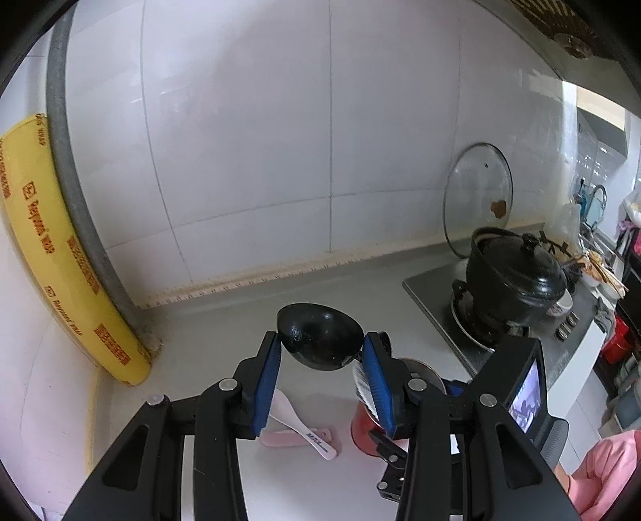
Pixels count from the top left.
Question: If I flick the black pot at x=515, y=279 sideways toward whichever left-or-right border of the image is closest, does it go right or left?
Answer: Right.

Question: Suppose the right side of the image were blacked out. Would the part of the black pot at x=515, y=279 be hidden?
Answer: Yes.

